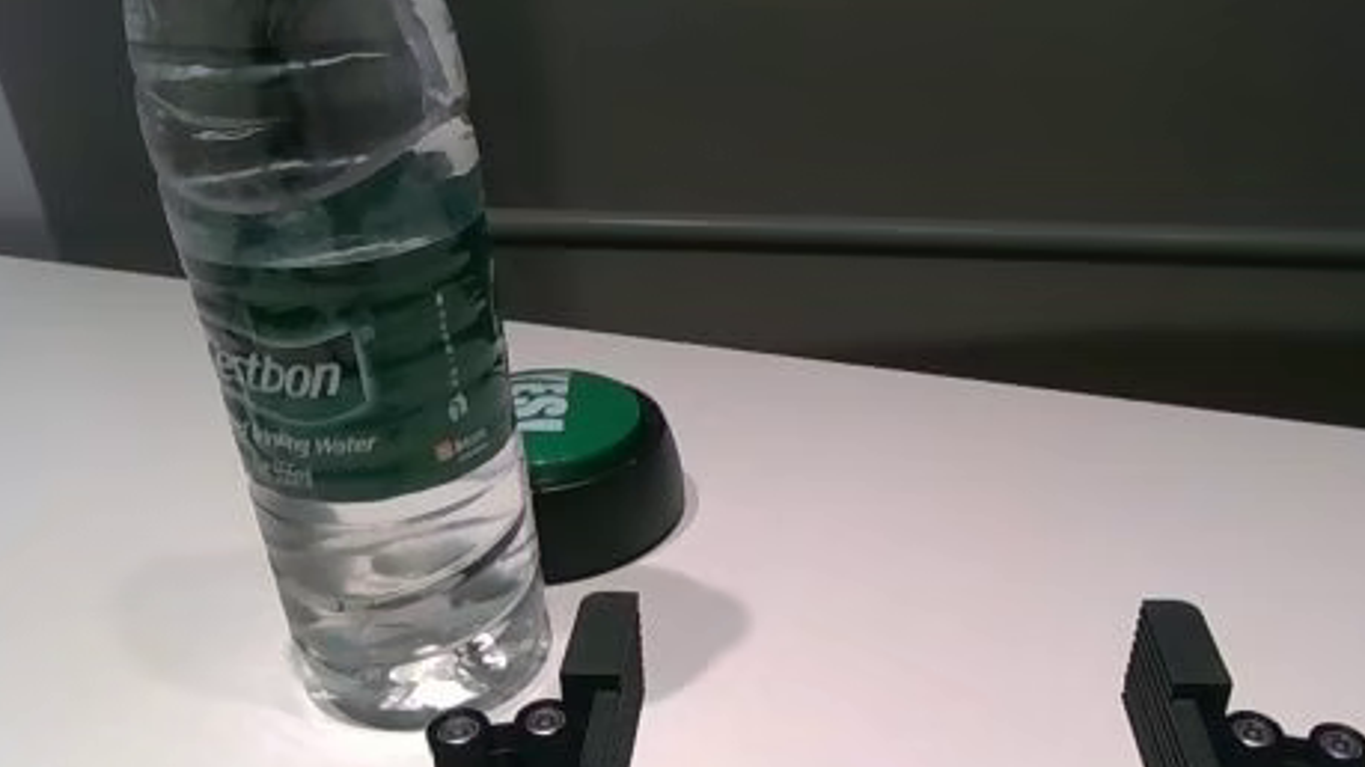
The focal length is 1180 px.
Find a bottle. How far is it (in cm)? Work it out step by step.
Location: (310, 138)
Opposite edges: (183, 261), (482, 207)
Size in the image = √((482 − 183)² + (261 − 207)²) = 304 px
Actual size ≈ 5.7 cm
Depth = focal length × actual size / size in the image = 1180 × 5.7 / 304 = 22.1 cm
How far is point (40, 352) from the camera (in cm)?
46.6
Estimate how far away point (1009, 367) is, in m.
0.933
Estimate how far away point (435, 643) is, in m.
0.270
